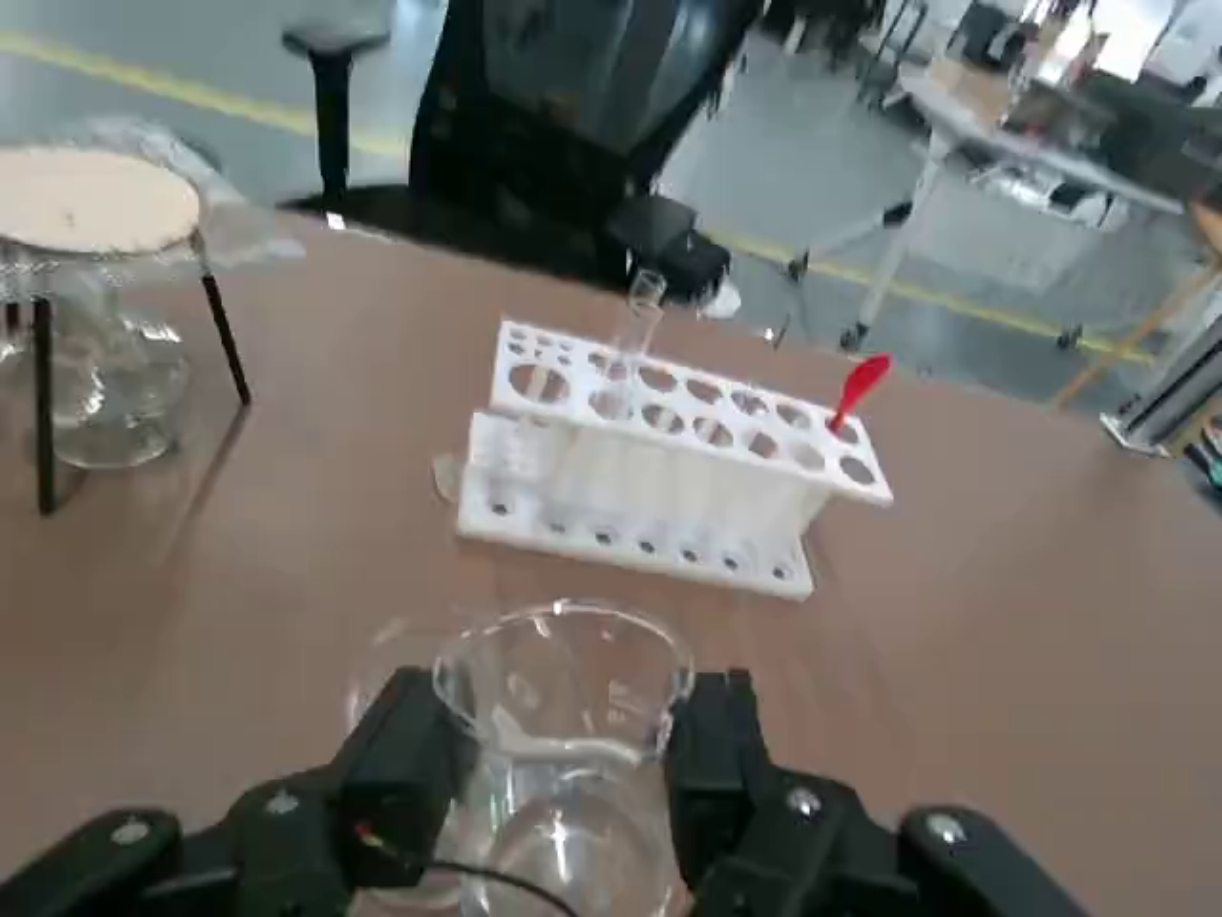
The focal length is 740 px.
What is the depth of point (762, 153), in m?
3.772
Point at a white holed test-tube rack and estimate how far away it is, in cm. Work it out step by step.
Pixel: (657, 486)
Edge pixels: (471, 424), (832, 497)
Size in the image = √((832 − 471)² + (497 − 424)²) = 368 px
True size ≈ 21.8 cm
Distance = focal length × true size / size in the image = 740 × 21.8 / 368 = 43.8 cm
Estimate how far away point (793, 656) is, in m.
0.425
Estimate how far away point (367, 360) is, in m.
0.482
